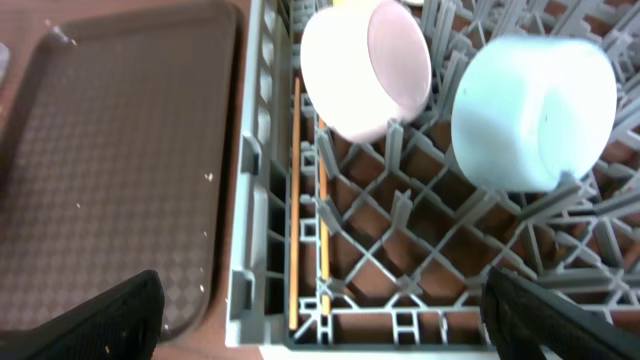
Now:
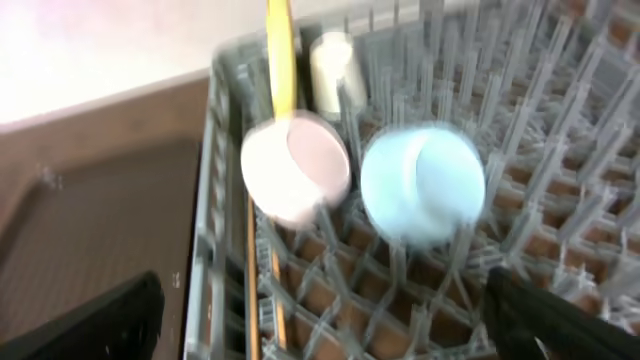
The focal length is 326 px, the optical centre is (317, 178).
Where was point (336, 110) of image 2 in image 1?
out of view
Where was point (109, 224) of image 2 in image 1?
[134, 97]
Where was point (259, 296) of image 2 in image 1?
[302, 208]
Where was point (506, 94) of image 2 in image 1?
out of view
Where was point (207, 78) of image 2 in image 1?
out of view
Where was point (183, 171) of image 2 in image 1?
[217, 43]
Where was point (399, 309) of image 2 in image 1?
[455, 248]
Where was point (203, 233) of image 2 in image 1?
[249, 136]
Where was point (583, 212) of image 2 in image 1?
out of view
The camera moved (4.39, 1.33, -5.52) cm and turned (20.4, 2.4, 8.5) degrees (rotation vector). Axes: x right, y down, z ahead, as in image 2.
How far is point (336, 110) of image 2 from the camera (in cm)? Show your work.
Same point in image 1: out of view, so can't triangulate
Depth ≈ 43.5 cm
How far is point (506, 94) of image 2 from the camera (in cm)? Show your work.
Same point in image 1: out of view, so can't triangulate
Depth ≈ 41.8 cm
